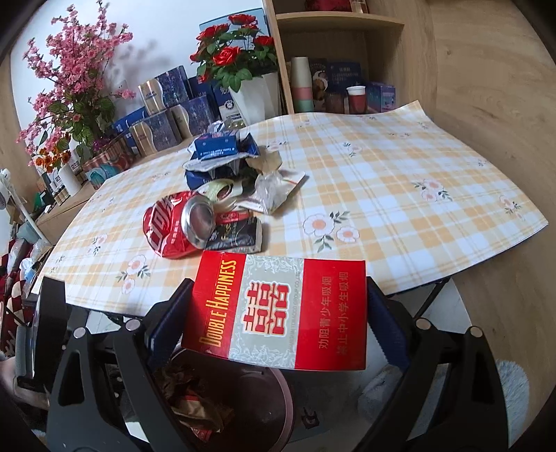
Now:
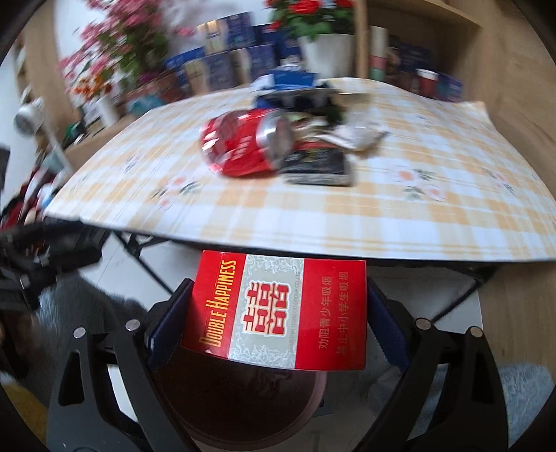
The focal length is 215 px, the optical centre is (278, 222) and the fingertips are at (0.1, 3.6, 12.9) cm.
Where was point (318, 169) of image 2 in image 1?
[233, 244]
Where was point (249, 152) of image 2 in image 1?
[179, 238]
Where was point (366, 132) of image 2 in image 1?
[279, 190]
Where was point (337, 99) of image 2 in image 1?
[252, 163]
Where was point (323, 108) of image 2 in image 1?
[242, 171]
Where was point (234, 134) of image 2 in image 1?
[168, 218]
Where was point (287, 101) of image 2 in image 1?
[210, 172]
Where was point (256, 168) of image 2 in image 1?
[187, 250]
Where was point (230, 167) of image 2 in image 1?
[168, 252]
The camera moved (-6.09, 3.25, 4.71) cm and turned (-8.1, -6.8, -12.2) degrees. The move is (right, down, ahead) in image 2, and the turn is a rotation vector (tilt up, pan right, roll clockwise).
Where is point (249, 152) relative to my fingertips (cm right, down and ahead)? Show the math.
In image 1: (179, 238)
Lens distortion: too large to triangulate
Estimated depth ≈ 20.9 cm
Right of the camera ≈ -3.0 cm
Down from the camera ≈ -7.2 cm
Offset = (right, down, depth) − fingertips = (-3.0, -7.2, 20.9) − (0.1, 3.6, 12.9) = (-3.1, -10.8, 8.0) cm
If I closed now, would that point be between the fingertips? no
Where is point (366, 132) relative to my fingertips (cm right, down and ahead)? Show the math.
In image 1: (279, 190)
Lens distortion: too large to triangulate
Estimated depth ≈ 21.3 cm
Right of the camera ≈ 10.0 cm
Down from the camera ≈ -10.2 cm
Offset = (right, down, depth) − fingertips = (10.0, -10.2, 21.3) − (0.1, 3.6, 12.9) = (9.9, -13.8, 8.4) cm
If I closed now, would that point be between the fingertips? no
